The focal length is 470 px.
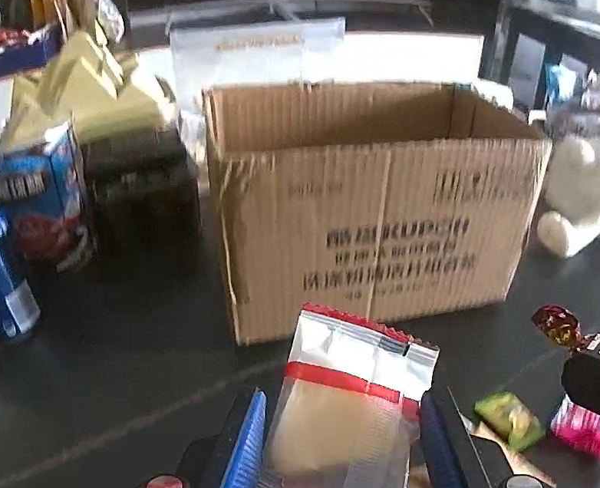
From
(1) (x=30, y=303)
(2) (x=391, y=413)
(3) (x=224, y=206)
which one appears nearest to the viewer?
(2) (x=391, y=413)

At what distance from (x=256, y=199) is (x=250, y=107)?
0.145m

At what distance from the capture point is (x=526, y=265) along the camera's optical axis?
0.427 metres

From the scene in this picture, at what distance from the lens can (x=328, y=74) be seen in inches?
21.46

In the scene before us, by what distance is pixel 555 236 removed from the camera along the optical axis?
0.425m

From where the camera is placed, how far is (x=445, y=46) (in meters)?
1.473

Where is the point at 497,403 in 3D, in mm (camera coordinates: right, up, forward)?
(138, -111, 296)

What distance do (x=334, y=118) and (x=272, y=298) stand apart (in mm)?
178

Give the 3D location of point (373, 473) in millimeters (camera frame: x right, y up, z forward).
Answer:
(18, -57, 107)

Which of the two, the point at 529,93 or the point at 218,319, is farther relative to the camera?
the point at 529,93

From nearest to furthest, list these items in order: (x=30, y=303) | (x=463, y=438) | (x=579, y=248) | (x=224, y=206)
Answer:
(x=463, y=438) → (x=224, y=206) → (x=30, y=303) → (x=579, y=248)

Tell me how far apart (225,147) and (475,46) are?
1425 mm

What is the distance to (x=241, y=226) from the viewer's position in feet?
0.924

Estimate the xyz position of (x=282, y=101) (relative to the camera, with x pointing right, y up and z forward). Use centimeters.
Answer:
(-1.6, 12.1, 38.8)

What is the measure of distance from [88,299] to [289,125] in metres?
0.233

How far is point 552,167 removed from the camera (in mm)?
506

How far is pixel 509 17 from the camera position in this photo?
1.447 m

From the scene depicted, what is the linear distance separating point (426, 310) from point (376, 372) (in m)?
0.251

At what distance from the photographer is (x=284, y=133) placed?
1.330 feet

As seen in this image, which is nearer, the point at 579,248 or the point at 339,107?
the point at 339,107

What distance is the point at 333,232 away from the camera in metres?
0.299

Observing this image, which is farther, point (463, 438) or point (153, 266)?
point (153, 266)

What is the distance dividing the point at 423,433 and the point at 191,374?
9.82 inches
